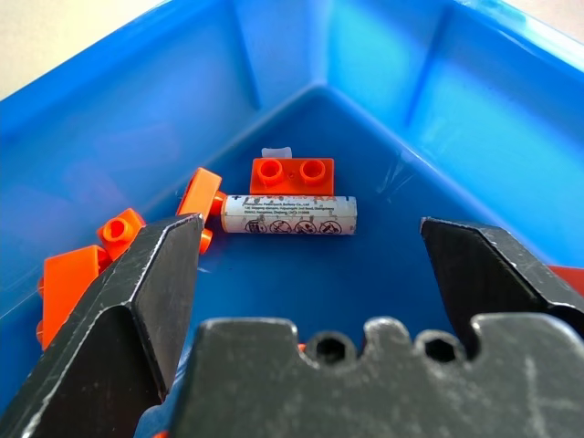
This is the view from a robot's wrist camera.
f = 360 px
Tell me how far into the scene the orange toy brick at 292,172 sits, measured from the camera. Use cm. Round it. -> 14 cm
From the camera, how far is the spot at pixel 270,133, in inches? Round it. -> 7 in
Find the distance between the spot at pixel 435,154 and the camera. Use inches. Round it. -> 6 in
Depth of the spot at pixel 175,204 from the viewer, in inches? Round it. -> 6 in
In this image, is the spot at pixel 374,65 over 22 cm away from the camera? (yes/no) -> no
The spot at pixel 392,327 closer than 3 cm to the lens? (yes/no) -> no
